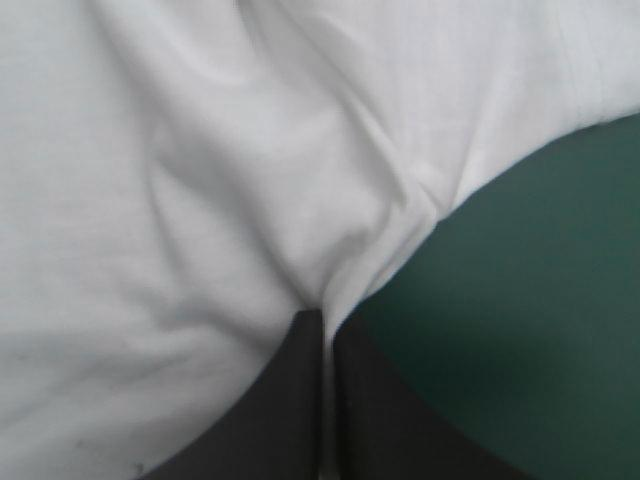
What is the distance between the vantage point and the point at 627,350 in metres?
0.13

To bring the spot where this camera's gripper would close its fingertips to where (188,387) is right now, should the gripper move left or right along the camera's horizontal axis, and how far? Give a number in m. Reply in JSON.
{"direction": "left", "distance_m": 0.035}

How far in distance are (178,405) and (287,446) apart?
7.1 cm

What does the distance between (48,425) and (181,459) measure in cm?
8.5

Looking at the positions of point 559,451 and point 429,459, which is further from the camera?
point 559,451

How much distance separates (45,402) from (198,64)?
9.4 cm

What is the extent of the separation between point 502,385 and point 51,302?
0.12 metres

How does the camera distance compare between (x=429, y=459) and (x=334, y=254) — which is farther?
(x=334, y=254)

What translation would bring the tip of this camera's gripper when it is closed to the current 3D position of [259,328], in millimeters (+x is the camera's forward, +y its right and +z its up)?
(4, -17, 4)

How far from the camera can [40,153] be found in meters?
0.13

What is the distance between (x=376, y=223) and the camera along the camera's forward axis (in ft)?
0.41

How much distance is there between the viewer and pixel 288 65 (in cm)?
12.8

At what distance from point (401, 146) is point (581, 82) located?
5.0 cm

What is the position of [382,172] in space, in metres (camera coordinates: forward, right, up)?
(0.127, 0.016, 0.011)

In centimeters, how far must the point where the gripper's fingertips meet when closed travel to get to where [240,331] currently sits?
2.2

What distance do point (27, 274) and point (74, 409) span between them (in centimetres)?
3.6

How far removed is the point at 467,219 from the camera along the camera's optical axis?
5.07 inches

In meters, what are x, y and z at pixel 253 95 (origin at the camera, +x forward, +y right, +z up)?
(0.125, -0.017, 0.031)

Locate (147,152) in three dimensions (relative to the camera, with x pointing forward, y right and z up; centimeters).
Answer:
(12.7, -4.4, 1.6)

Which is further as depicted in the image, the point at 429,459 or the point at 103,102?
the point at 103,102

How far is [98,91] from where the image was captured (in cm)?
12.6

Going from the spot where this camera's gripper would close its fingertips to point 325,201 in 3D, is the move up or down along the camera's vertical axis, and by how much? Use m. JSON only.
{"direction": "up", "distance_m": 0.036}

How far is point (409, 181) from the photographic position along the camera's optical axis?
127 millimetres

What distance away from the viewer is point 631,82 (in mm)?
130

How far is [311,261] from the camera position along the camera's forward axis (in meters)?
0.12
